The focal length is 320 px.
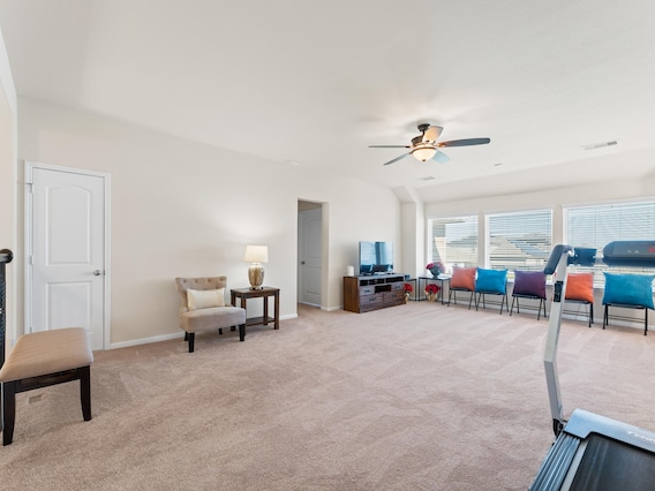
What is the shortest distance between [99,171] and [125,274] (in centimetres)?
125

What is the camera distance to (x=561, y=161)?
5.36 meters

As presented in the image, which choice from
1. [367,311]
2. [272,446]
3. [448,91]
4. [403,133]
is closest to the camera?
[272,446]

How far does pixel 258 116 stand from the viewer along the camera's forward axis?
11.7 feet

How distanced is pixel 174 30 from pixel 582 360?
16.5 feet

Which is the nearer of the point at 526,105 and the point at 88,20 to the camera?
the point at 88,20

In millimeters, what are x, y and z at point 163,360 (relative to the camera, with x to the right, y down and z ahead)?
(-1776, 1239, 3362)

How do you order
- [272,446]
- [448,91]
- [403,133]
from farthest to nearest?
[403,133], [448,91], [272,446]

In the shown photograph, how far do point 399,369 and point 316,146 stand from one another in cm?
313

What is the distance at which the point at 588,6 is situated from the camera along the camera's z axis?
1.95 meters

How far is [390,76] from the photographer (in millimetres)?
2720

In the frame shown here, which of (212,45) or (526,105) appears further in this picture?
(526,105)

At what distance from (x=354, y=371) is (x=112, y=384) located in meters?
2.22

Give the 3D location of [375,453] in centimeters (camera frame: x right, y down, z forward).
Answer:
(29, 126, 192)

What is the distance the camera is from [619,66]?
2562 mm

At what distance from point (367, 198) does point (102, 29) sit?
544 cm

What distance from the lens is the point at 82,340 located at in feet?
7.78

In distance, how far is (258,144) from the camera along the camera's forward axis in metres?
4.47

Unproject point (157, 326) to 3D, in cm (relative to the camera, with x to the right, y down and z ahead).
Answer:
(-220, 105, 402)

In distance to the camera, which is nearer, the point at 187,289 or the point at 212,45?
the point at 212,45

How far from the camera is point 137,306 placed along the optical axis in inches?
152

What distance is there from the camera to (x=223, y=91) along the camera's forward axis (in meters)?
2.99

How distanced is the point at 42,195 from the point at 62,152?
515 mm
